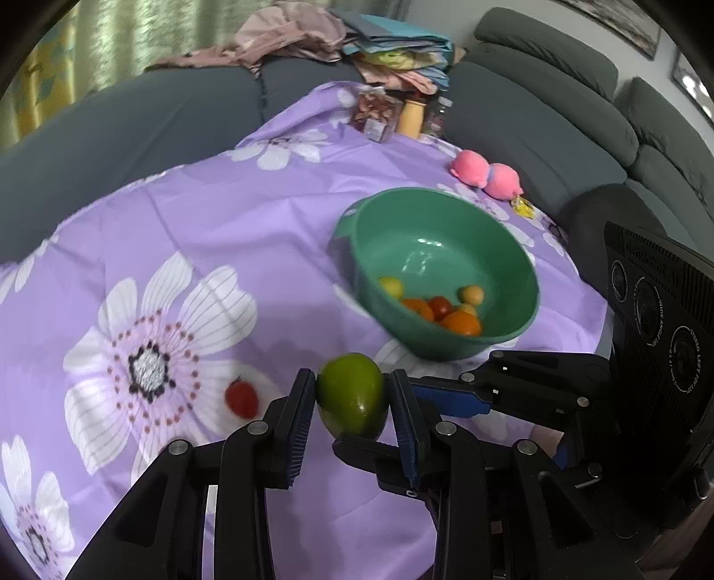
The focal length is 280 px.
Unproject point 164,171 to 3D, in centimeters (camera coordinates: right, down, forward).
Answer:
(-36.8, -25.8, 38.8)

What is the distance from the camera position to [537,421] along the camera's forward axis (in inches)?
4.08

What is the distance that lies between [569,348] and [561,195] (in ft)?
1.563

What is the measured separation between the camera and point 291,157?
1.357 ft

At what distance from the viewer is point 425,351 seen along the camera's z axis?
8.75 inches

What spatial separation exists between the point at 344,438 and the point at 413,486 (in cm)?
3.8

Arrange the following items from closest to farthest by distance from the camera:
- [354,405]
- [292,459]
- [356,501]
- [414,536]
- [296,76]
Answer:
[292,459], [354,405], [414,536], [356,501], [296,76]

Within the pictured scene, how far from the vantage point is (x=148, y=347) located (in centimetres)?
18.8

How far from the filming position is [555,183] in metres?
0.537

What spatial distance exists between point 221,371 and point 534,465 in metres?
0.223

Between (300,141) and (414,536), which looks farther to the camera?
(300,141)

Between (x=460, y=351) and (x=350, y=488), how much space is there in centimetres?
13.8

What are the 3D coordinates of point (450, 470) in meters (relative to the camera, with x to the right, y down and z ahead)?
(0.025, 0.044, 0.061)

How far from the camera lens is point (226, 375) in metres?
0.207

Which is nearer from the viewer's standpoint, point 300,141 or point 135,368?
point 135,368

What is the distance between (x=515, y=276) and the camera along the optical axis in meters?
0.280

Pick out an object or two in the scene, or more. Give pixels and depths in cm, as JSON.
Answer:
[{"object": "green fruit", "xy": [357, 408], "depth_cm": 10.6}]

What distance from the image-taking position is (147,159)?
35.1cm
